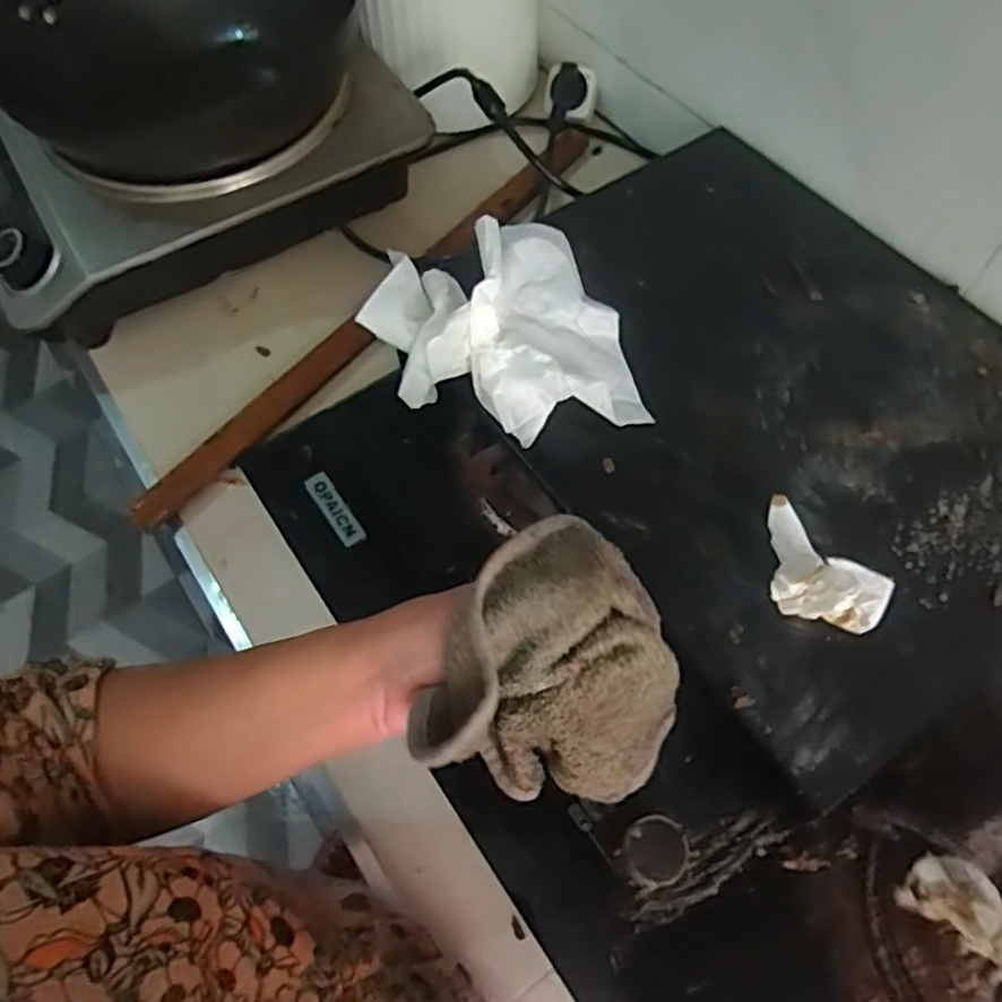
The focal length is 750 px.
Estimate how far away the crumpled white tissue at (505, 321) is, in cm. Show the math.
Edge pixels: (355, 319), (619, 319)
Real span ≈ 17.8 cm
Span in pixels = 619 - 355 = 264 px
Distance = focal length · real span / span in pixels = 750 · 17.8 / 264 = 50.6 cm
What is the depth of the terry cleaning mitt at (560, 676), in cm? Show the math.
Edge pixels: (622, 553), (502, 793)
Real span ≈ 12.1 cm
Span in pixels = √((622 - 502)² + (793 - 553)²) = 268 px
Distance = focal length · real span / span in pixels = 750 · 12.1 / 268 = 33.9 cm
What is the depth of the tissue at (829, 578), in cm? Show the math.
Edge pixels: (766, 522), (884, 615)
Real span ≈ 8.5 cm
Span in pixels = √((884 - 766)² + (615 - 522)²) = 150 px
Distance = focal length · real span / span in pixels = 750 · 8.5 / 150 = 42.5 cm
